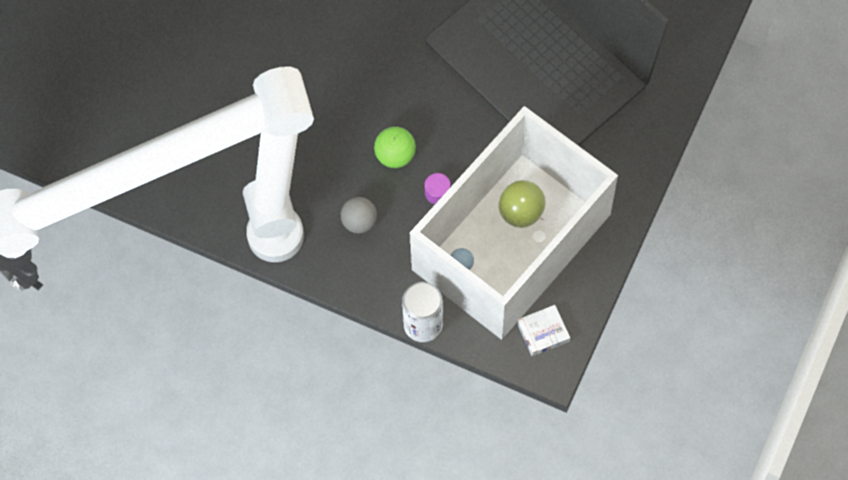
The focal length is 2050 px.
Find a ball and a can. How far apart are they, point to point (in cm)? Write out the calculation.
Ball: at (358, 215), depth ≈ 352.7 cm
Can: at (422, 312), depth ≈ 339.4 cm
Offset across the image ≈ 19.6 cm
Depth offset = 352.7 − 339.4 = 13.3 cm
Distance = √(offset across the image² + depth offset²) = √(19.6² + 13.3²) = 23.7 cm
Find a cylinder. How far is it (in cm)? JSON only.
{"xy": [436, 187], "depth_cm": 357.3}
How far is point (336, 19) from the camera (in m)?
3.737
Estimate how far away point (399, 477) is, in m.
4.203
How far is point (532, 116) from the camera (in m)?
3.472
